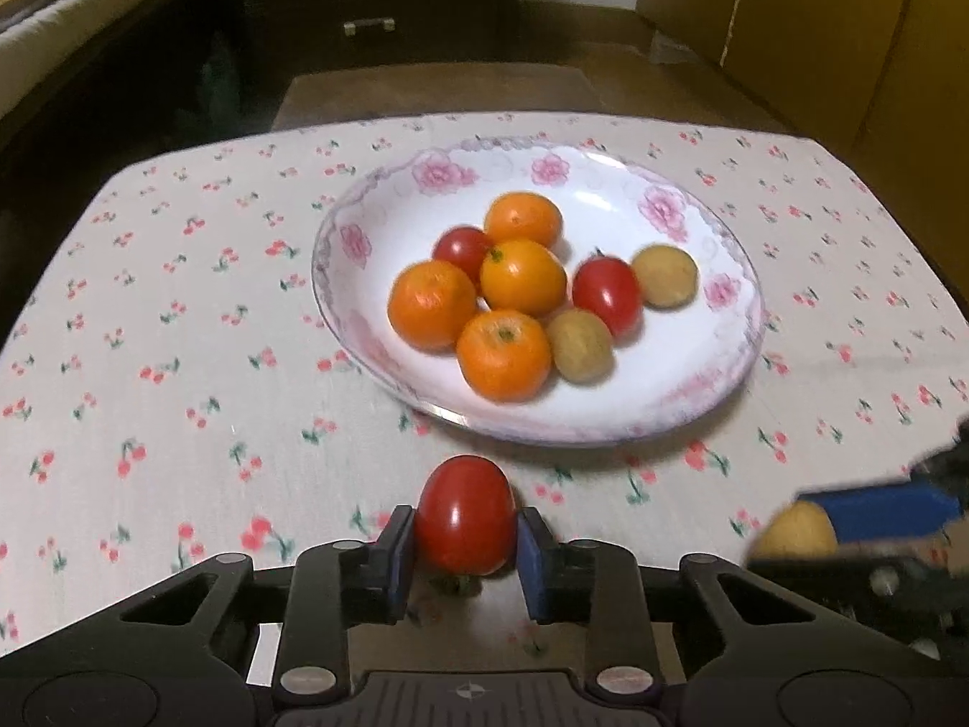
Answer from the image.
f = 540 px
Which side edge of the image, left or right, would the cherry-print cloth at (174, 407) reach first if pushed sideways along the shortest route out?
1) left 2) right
1
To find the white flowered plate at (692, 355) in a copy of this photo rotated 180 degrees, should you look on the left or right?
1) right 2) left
2
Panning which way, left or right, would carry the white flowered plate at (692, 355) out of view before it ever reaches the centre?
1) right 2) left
2
